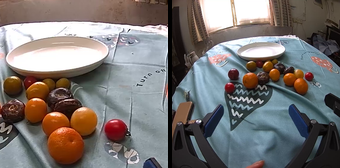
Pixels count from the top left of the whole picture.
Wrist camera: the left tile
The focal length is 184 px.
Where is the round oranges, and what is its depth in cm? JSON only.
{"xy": [66, 145], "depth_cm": 20.7}
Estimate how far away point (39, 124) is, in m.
0.28
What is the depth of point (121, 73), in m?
0.38
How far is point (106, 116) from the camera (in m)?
0.28
